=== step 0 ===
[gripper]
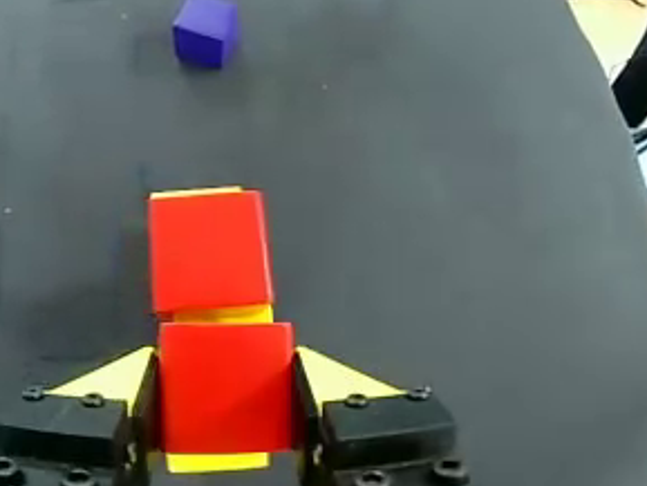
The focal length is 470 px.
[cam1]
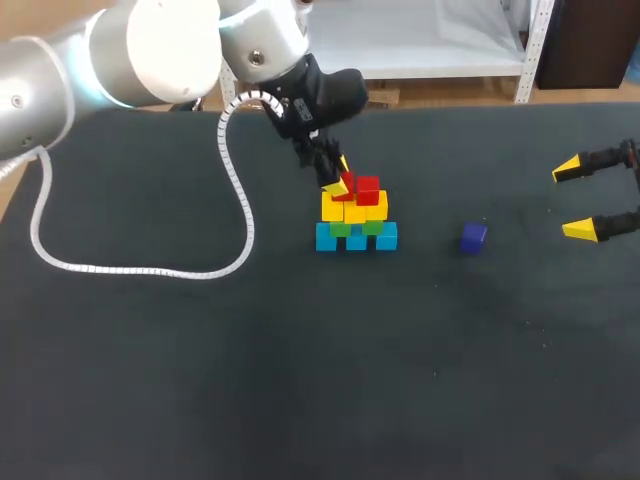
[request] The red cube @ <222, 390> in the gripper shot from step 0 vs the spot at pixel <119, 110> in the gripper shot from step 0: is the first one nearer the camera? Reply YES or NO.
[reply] YES.
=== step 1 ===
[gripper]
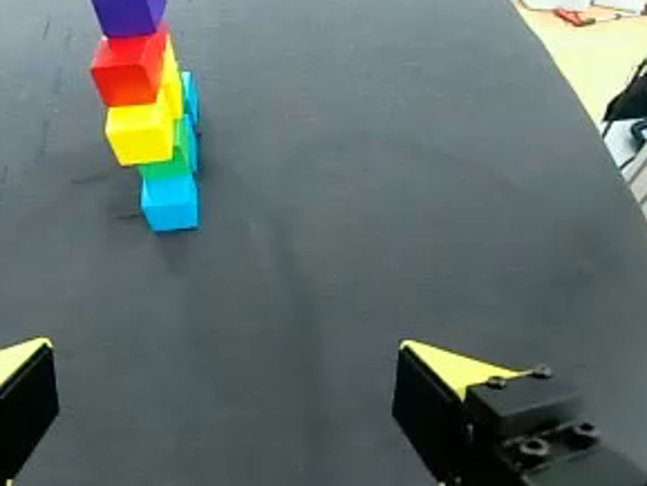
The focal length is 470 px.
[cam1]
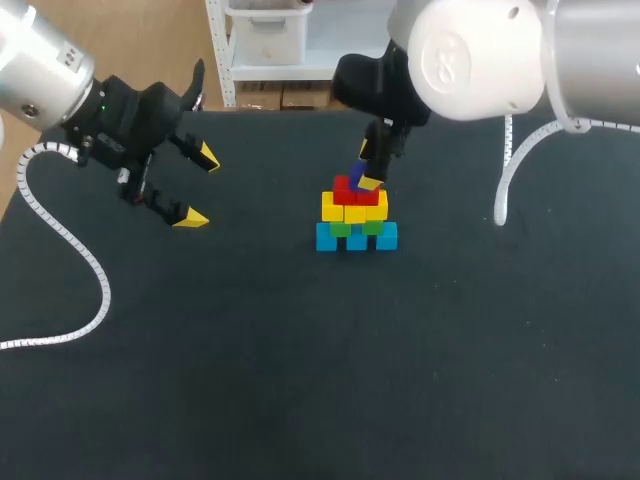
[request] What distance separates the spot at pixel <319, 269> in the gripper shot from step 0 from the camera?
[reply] 250 mm.
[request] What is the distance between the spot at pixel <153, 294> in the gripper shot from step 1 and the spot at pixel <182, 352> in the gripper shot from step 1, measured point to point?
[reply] 43 mm.
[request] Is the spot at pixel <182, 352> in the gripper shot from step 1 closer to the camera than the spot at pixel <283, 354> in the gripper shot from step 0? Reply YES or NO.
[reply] NO.
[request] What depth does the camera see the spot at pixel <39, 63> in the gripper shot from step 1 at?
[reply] 376 mm.
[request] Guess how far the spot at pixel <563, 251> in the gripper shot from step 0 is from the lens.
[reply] 292 mm.
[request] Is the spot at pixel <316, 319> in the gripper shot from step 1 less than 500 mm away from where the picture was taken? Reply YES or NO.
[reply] YES.
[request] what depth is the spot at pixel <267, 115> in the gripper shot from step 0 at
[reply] 266 mm.
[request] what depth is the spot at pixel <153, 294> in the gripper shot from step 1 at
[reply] 278 mm.
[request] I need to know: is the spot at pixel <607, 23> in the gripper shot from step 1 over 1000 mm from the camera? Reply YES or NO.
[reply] YES.
